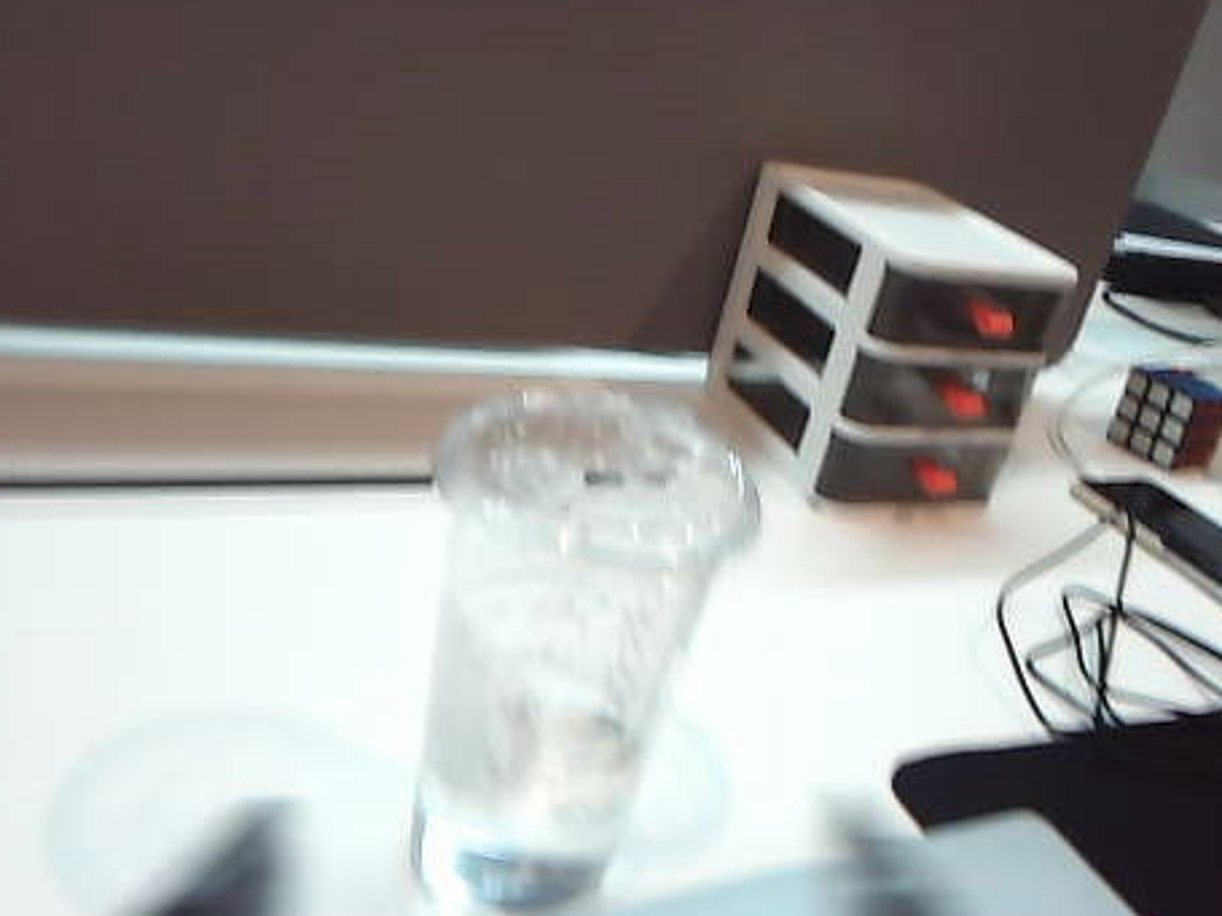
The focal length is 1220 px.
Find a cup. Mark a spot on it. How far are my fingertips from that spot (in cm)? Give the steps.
Where the fingertips would meet: at (558, 843), depth ≈ 9.5 cm
Cup: at (578, 648), depth ≈ 33.3 cm
Ahead = object depth − fingertip depth = 33.3 − 9.5 = 23.8 cm
Right of the fingertips ≈ -1.8 cm
Down from the fingertips ≈ 4.2 cm
Total distance = √(ahead² + right² + down²) = √(23.8² + (-1.8)² + 4.2²) = 24.2 cm
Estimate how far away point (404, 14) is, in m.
0.621
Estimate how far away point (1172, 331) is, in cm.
125.3
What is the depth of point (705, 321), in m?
0.777
